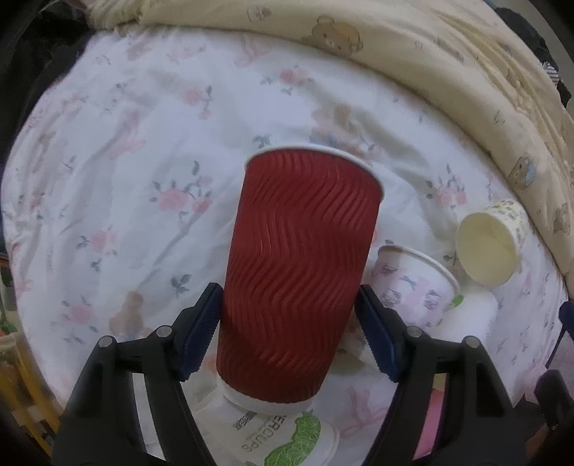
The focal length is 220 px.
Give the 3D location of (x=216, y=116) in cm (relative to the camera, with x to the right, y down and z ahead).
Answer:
(-6.6, -10.6, 17.9)

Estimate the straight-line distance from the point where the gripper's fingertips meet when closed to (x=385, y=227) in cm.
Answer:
10.2

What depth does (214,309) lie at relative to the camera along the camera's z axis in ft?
0.322

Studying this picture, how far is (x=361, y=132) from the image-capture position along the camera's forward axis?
7.30 inches

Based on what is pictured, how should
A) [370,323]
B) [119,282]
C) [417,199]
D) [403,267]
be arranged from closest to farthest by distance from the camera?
[370,323] < [403,267] < [119,282] < [417,199]

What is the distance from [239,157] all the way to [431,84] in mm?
218

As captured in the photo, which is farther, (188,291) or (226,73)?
(226,73)

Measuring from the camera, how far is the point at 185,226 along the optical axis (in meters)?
0.158

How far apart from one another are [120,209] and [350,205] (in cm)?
18.4

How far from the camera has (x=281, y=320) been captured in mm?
87

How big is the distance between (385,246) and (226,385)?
127mm

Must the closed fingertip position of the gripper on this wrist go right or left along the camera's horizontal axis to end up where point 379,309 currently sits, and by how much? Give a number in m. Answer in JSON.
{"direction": "right", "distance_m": 0.041}

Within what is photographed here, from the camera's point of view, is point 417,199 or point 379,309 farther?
point 417,199

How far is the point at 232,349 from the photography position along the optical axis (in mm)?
93

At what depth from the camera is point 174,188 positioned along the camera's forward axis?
0.533 ft

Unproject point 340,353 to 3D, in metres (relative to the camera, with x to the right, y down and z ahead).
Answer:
(0.040, 0.095, 0.149)

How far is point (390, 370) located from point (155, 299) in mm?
163

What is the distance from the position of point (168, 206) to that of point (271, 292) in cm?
12.3

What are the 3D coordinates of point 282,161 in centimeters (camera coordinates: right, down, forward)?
(-0.3, -3.0, 9.4)

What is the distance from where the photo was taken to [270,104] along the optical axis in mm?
186

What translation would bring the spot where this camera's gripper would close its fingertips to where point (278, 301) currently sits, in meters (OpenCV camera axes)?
(-0.004, -0.006, -0.043)

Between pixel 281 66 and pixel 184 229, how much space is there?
0.197 m

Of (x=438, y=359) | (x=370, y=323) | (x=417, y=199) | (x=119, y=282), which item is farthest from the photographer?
(x=417, y=199)

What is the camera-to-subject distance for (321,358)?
3.71 inches

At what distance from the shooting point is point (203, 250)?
0.515 feet

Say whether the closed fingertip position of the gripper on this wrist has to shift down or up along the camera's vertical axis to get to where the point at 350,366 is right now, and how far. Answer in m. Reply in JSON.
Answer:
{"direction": "down", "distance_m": 0.074}
